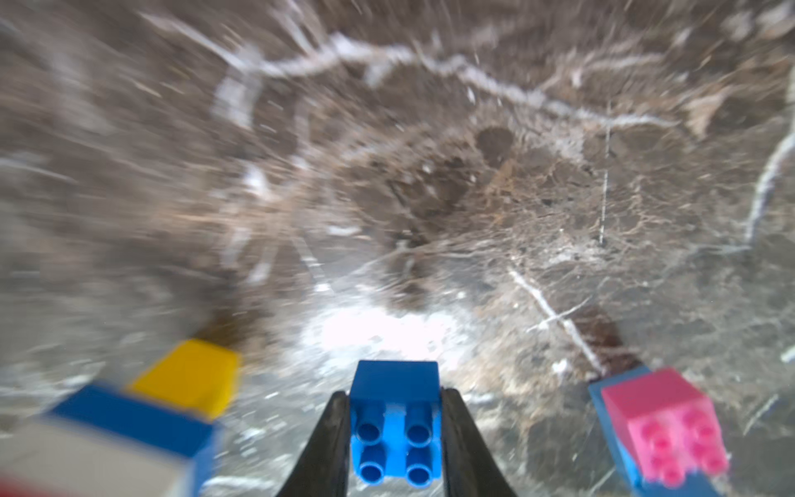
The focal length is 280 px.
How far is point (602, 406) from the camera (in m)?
0.15
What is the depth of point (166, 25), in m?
0.12
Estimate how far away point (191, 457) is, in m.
0.11
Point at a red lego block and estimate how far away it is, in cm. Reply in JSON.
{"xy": [666, 427], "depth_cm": 11.3}
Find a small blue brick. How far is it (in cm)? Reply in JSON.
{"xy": [97, 406], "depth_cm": 12.2}
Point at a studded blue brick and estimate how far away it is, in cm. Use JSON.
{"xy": [396, 401], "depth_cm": 9.2}
